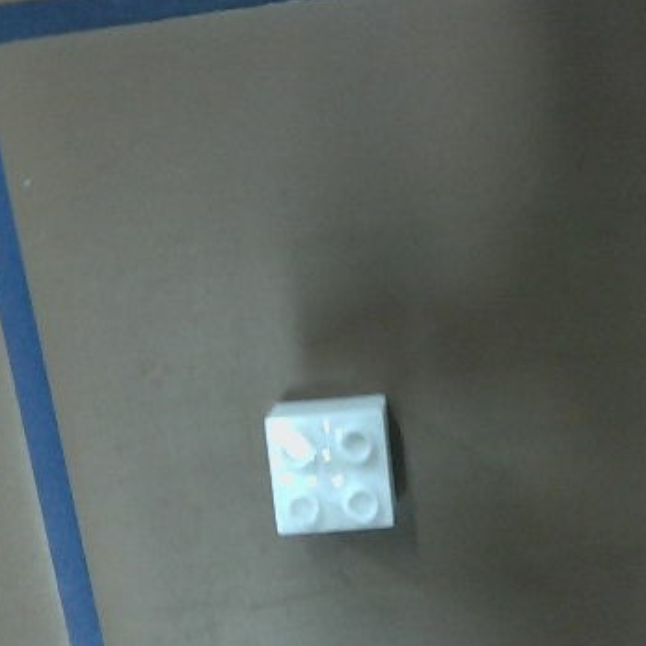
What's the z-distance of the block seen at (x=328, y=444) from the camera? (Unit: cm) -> roughly 22.6 cm
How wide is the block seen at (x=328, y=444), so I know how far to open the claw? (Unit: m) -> roughly 0.032 m
